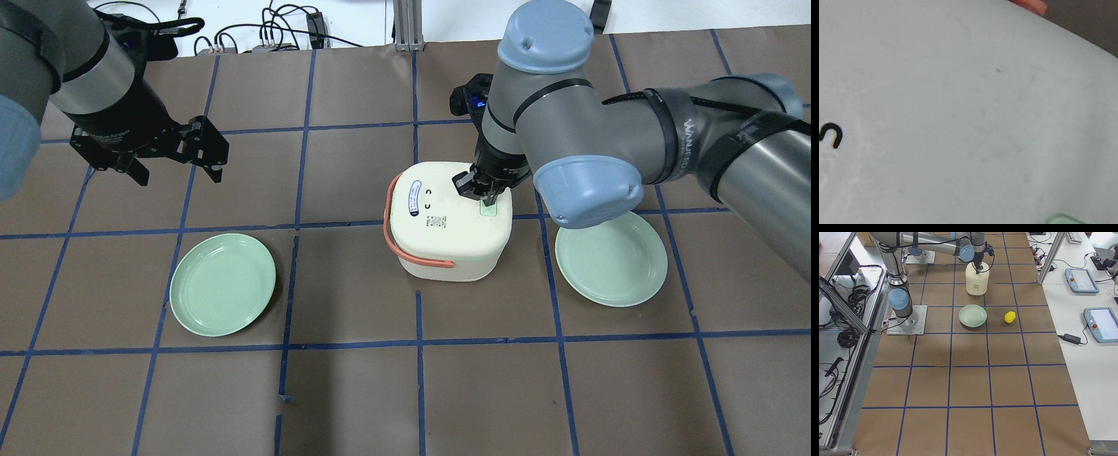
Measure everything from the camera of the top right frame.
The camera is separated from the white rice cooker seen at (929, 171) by 15.6 cm.
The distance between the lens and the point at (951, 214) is 15.6 cm.
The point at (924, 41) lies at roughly 15.4 cm from the camera.
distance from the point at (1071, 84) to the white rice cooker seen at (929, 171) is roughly 5.8 cm
